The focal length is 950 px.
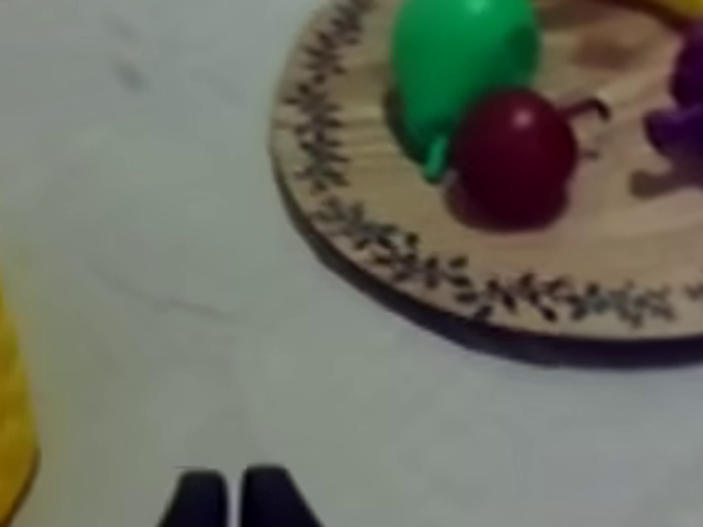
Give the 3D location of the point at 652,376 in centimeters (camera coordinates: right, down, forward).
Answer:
(10.7, 3.9, 32.0)

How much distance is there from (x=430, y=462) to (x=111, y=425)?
12.7cm

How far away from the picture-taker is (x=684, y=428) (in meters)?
0.304

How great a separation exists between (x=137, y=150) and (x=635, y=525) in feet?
1.018

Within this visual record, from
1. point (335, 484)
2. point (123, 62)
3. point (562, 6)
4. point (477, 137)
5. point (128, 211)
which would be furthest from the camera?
point (123, 62)

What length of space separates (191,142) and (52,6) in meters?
0.224

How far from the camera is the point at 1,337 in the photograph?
304 mm

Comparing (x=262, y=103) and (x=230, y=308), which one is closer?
(x=230, y=308)

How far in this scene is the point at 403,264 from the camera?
36.8 cm

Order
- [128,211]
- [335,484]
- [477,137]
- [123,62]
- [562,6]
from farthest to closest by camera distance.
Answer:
1. [123,62]
2. [562,6]
3. [128,211]
4. [477,137]
5. [335,484]

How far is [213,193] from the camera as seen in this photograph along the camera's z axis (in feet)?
1.429

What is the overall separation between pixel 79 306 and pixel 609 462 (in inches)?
9.26

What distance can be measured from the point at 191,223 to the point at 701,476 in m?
0.248

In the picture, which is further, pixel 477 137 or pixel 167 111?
pixel 167 111

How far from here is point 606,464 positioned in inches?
11.90

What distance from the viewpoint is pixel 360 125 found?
0.435m

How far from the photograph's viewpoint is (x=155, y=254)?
417mm

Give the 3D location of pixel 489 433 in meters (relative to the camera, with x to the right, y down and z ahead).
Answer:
(0.048, 0.058, 0.321)

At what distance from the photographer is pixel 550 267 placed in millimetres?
354

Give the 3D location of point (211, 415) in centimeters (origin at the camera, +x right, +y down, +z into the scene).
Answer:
(-5.3, 5.8, 35.1)

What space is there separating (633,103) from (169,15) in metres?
0.290

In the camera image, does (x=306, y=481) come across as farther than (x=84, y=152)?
No

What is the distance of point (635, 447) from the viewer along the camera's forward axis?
0.996 ft
